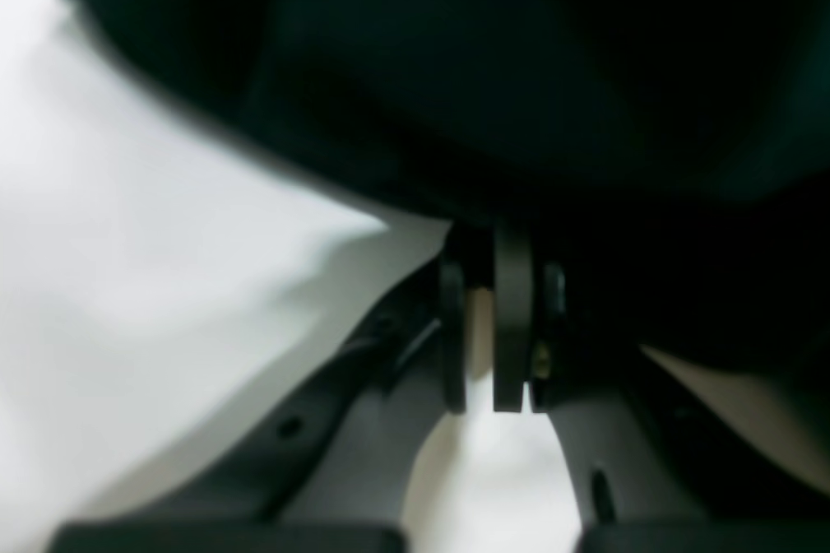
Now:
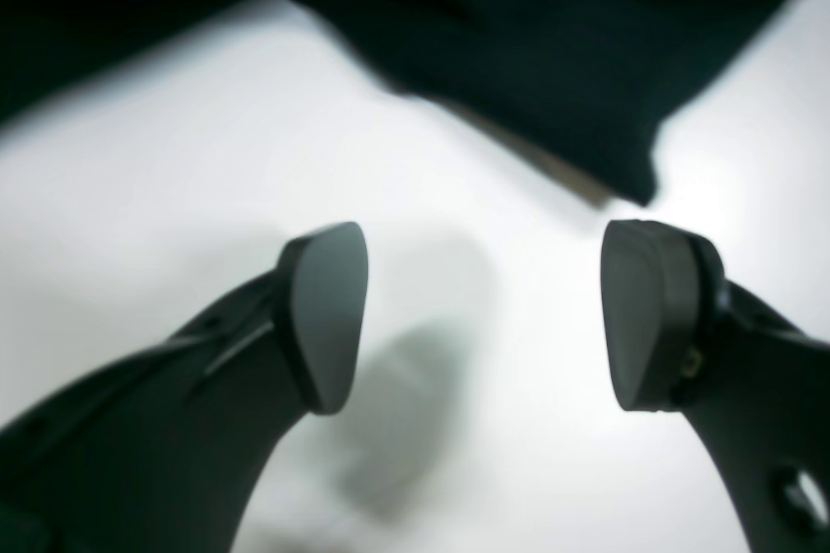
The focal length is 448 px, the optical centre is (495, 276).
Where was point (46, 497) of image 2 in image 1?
on the gripper
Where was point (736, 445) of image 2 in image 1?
on the gripper
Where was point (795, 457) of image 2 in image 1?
on the gripper
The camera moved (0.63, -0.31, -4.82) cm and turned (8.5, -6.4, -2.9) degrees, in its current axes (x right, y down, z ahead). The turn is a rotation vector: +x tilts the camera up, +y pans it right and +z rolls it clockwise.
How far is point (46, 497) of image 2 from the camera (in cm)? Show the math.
Same point in image 1: it moves with the camera, so can't triangulate
Depth ≈ 4.5 cm
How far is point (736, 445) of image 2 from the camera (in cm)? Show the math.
Same point in image 1: it moves with the camera, so can't triangulate
Depth ≈ 7.5 cm
